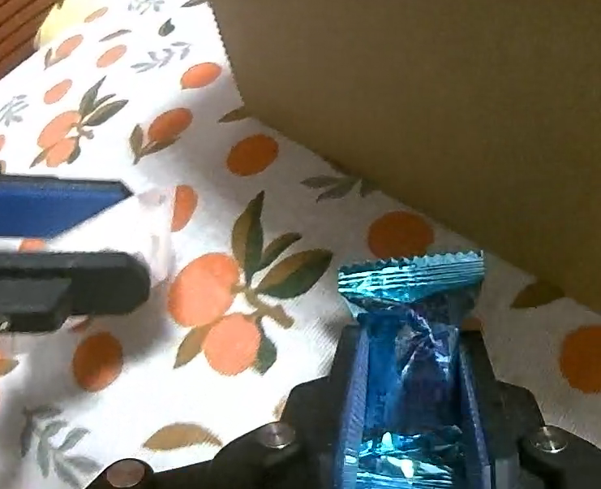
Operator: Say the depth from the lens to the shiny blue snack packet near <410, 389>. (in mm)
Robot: approx. 107 mm
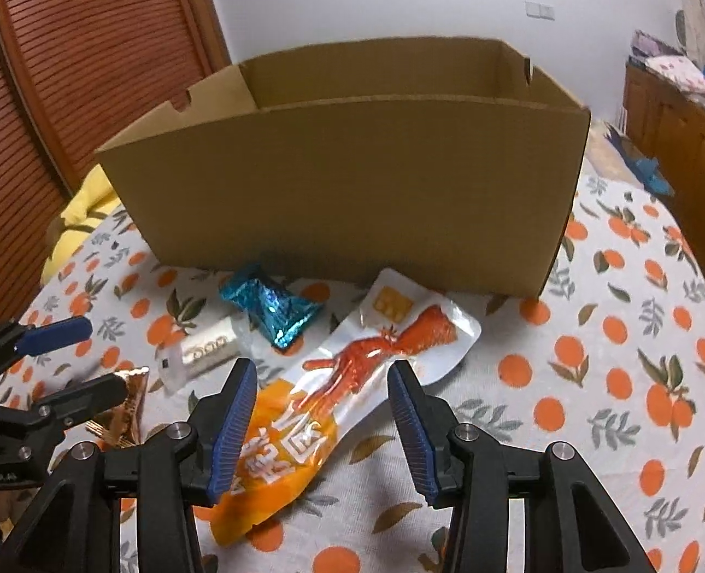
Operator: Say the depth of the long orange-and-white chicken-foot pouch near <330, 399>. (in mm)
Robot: approx. 156 mm
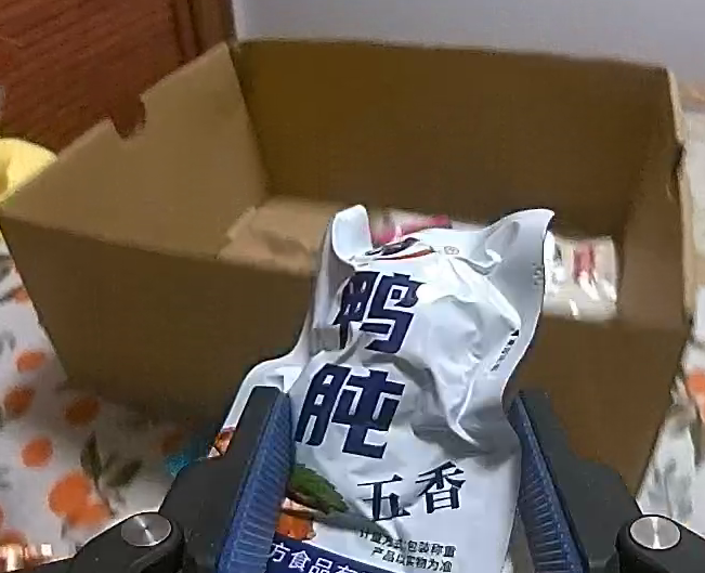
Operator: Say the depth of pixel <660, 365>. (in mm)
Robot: approx. 196 mm
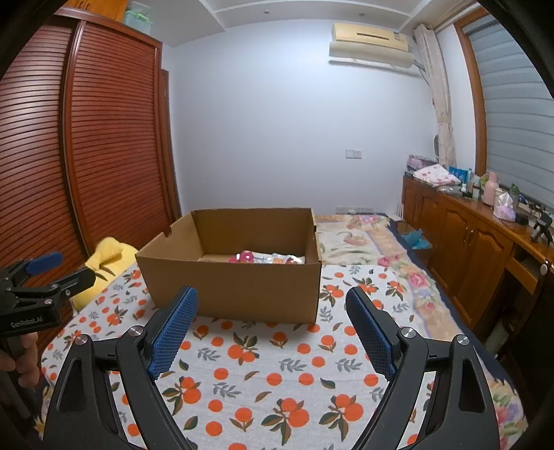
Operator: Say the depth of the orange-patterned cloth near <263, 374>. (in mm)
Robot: approx. 240 mm
